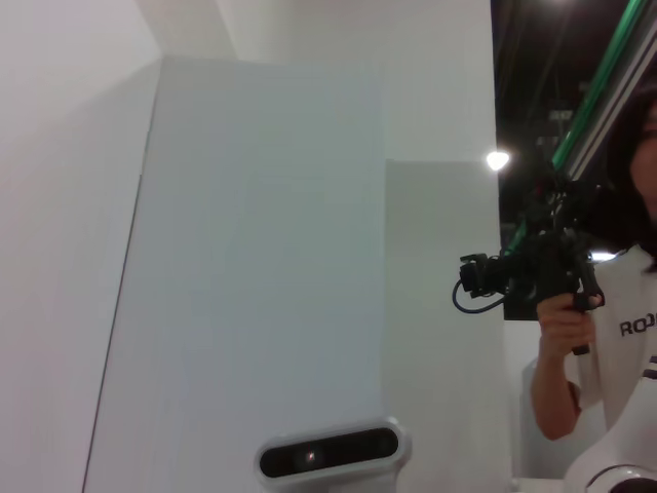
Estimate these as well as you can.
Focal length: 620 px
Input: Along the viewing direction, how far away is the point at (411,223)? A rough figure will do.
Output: It's roughly 200 centimeters from the lens.
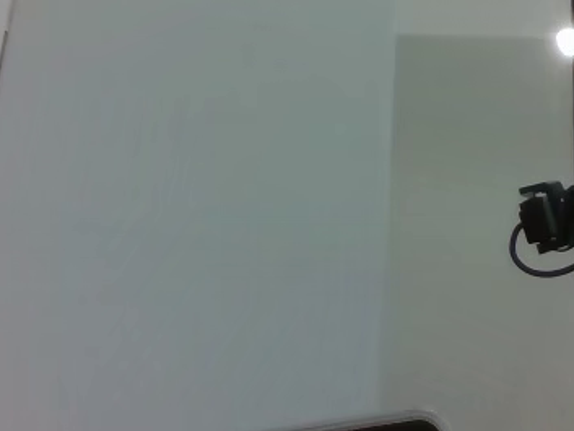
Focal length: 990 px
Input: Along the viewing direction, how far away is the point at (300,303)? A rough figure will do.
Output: It's roughly 92 centimeters from the lens.
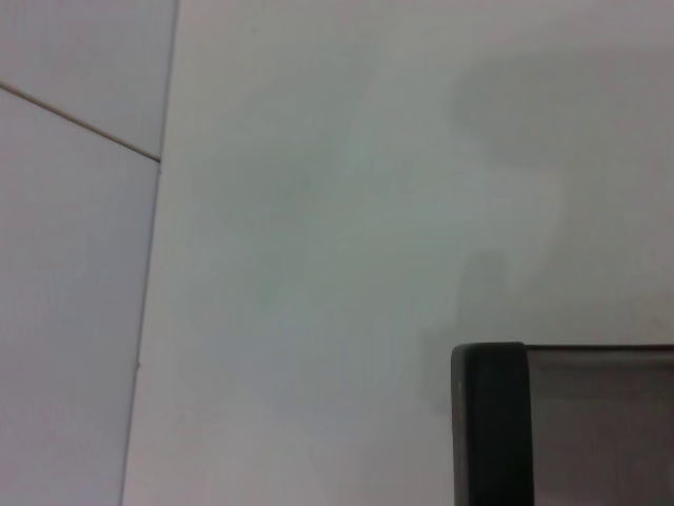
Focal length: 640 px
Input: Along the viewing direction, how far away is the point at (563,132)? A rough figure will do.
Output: It's roughly 30 centimeters from the lens.
